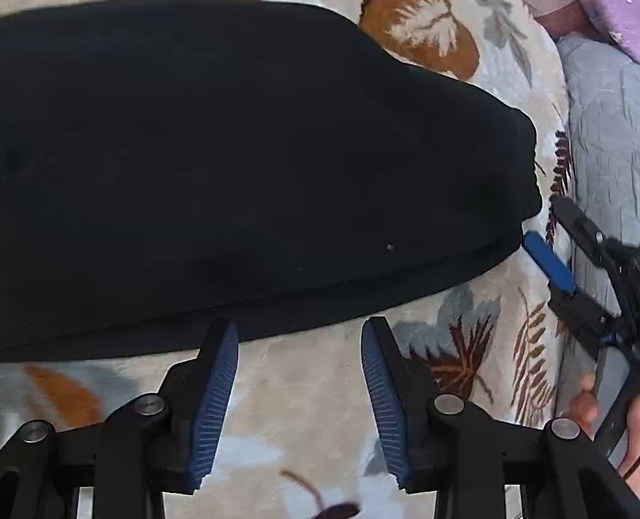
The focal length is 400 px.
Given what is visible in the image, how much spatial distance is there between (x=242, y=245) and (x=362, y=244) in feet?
0.20

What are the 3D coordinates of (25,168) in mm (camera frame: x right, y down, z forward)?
(-87, -25, 93)

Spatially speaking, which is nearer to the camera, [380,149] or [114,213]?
[114,213]

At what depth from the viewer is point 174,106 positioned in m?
0.12

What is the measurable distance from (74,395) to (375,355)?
0.346 ft

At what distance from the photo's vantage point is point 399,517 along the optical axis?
224 millimetres

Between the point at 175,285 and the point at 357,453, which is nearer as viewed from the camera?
the point at 175,285

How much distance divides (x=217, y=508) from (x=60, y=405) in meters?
0.08

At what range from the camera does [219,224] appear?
140mm

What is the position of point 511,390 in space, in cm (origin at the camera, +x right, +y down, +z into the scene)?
(17.5, 12.3, 32.3)

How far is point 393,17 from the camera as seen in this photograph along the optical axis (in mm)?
235

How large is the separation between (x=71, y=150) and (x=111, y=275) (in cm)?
4.2

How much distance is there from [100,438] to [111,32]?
0.405ft

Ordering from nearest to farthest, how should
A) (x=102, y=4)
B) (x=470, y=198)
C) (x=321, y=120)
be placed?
1. (x=102, y=4)
2. (x=321, y=120)
3. (x=470, y=198)

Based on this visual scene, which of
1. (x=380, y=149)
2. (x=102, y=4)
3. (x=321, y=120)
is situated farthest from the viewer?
(x=380, y=149)

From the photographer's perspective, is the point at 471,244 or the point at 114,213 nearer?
the point at 114,213

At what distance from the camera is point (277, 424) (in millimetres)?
173

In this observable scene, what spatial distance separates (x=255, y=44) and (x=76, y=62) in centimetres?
7.0

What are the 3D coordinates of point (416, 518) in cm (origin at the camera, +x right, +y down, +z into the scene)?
(7.0, 18.5, 23.5)

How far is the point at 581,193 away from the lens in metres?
0.45

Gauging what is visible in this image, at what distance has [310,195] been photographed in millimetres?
165

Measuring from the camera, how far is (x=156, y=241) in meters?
0.13

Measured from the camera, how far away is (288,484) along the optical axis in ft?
0.57
